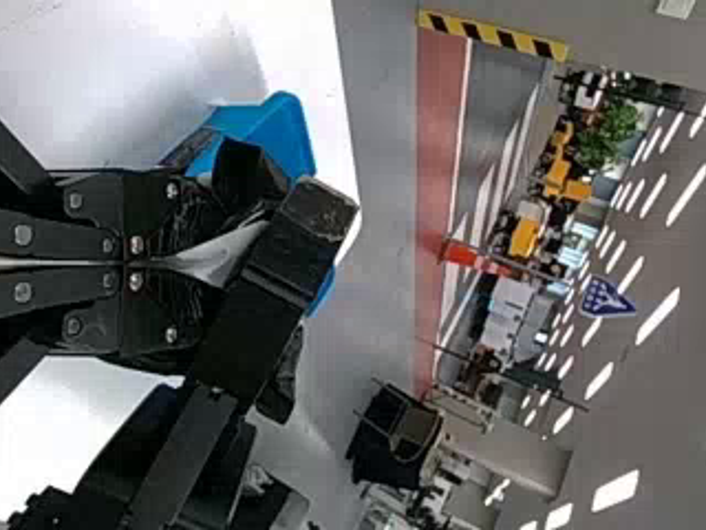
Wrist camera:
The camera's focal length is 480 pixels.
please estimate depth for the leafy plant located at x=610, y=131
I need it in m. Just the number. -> 8.93
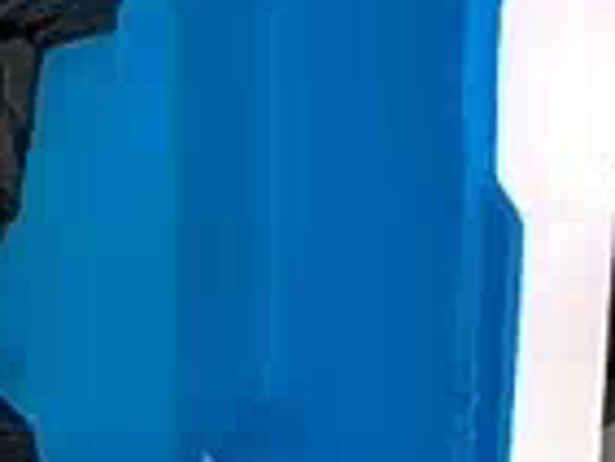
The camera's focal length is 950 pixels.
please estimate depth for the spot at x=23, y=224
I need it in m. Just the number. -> 0.24
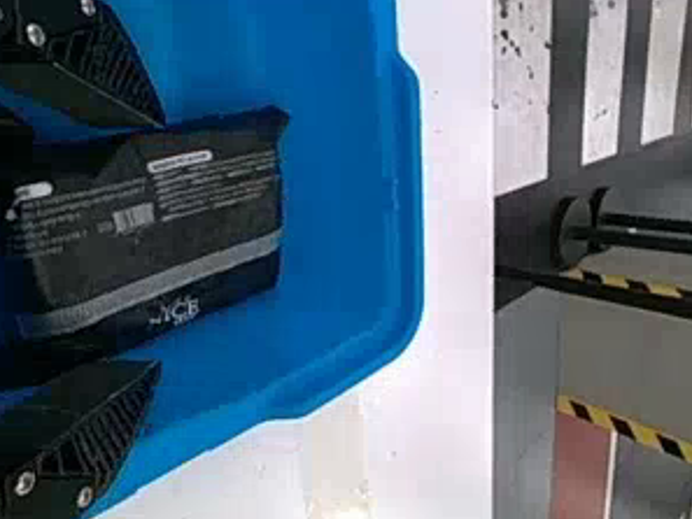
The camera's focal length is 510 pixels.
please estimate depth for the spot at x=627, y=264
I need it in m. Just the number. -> 2.28
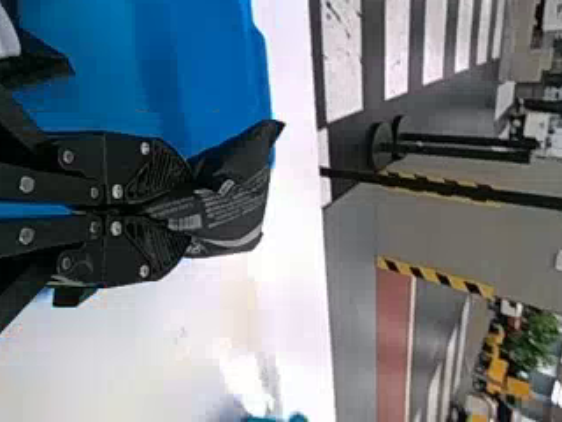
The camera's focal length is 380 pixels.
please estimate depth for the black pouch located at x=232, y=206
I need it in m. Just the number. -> 0.27
